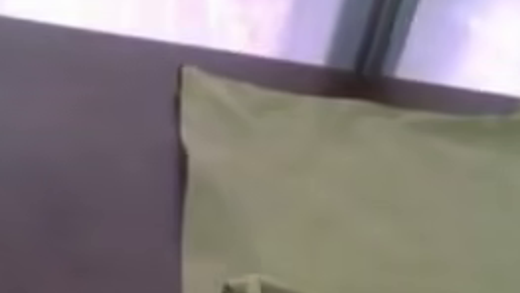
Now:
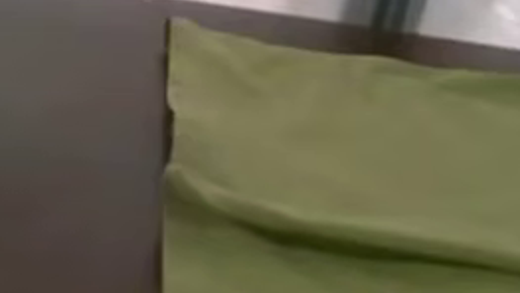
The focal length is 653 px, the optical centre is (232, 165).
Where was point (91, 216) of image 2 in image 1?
[122, 237]
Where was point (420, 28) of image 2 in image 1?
[397, 71]
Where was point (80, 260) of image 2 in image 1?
[115, 271]
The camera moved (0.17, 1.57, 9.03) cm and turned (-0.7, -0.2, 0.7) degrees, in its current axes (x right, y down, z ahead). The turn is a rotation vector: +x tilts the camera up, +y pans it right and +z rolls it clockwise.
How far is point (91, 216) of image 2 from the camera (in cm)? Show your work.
In image 1: (122, 237)
Lens distortion: small
With the camera's turn undone = (122, 237) rotated by (0.7, 0.2, -0.7) degrees = (125, 230)
Parallax in x = 125 - 91 = 34 px
Pixels from centre = 125 - 232 = -107 px
Depth = (focal length * move right - pixels from centre * move ahead) / parallax = (653 * 0.17 - (-107) * 9.03) / 34 = (111.01 - (-966.21)) / 34 = 1077.22 / 34 = 31.7 cm
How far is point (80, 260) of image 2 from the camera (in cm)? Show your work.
In image 1: (115, 271)
Lens distortion: small
With the camera's turn undone = (115, 271) rotated by (0.7, 0.2, -0.7) degrees = (119, 264)
Parallax in x = 119 - 80 = 39 px
Pixels from centre = 119 - 232 = -113 px
Depth = (focal length * move right - pixels from centre * move ahead) / parallax = (653 * 0.17 - (-113) * 9.03) / 39 = (111.01 - (-1020.39)) / 39 = 1131.4 / 39 = 29.0 cm
